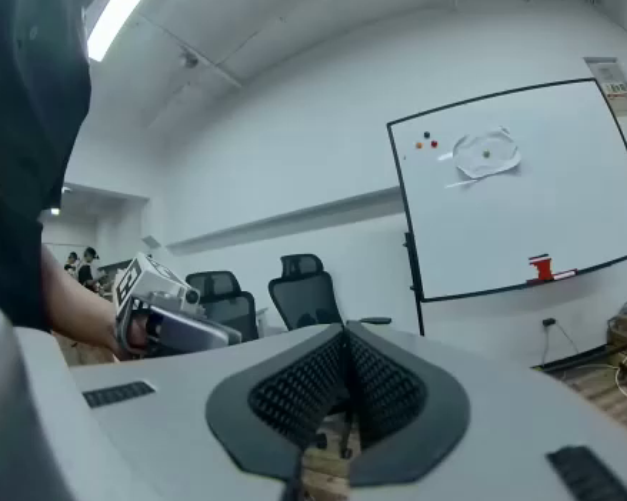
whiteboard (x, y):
column 522, row 193
